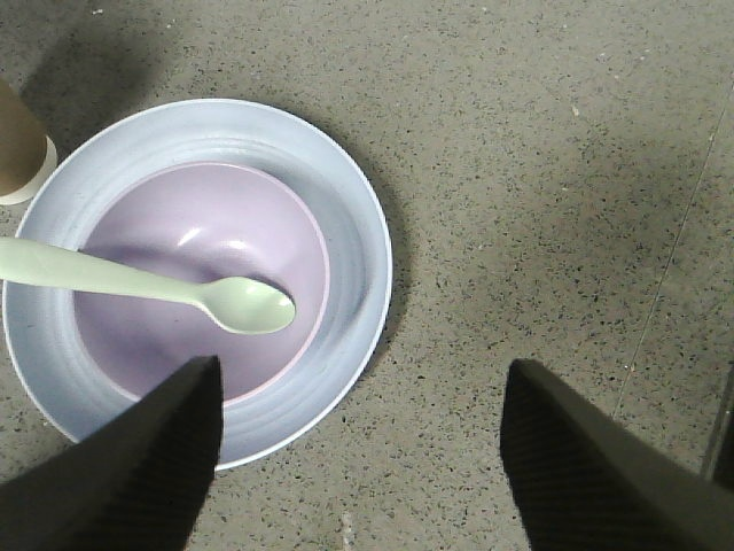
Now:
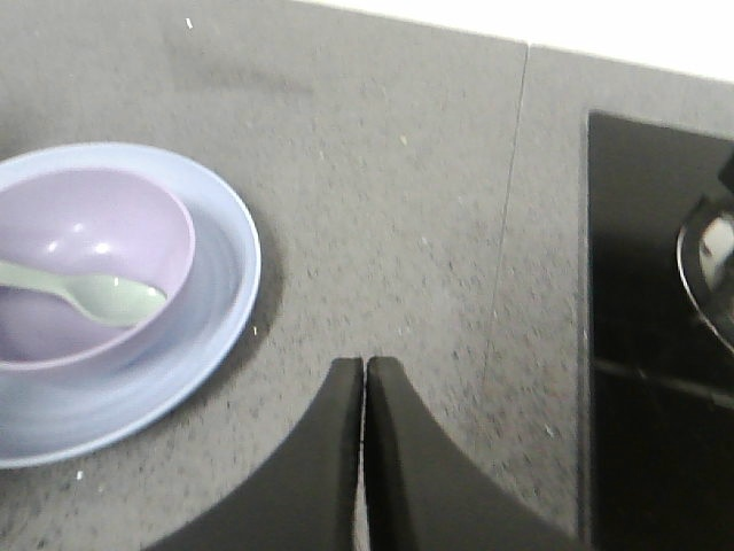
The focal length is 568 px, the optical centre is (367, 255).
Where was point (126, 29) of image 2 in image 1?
out of view
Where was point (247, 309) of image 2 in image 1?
[377, 343]
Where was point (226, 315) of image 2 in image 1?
[355, 339]
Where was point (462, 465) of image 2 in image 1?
on the gripper
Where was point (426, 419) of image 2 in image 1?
on the gripper
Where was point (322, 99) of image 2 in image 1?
[488, 29]
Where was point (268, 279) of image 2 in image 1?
[400, 291]
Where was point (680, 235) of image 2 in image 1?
out of view
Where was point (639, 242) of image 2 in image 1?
out of view
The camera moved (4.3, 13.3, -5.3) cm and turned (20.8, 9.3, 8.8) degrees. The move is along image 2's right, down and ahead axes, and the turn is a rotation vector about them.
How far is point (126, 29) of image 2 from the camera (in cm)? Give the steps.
In image 1: out of view, so can't triangulate
Depth: about 59.4 cm
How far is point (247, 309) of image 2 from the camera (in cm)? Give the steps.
In image 1: (377, 343)
Lens distortion: small
Without the rotation = (377, 343) rotated by (-20.8, -9.3, -8.8) degrees = (312, 584)
Disparity in y = 584 - 309 = 275 px
Pixels from centre = 584 - 255 = 329 px
Depth = (focal length * move down - pixels from centre * move ahead) / disparity = (568 * 13.3 - 329 * (-5.3)) / 275 = (7554.4 - (-1743.7)) / 275 = 9298.1 / 275 = 33.8 cm
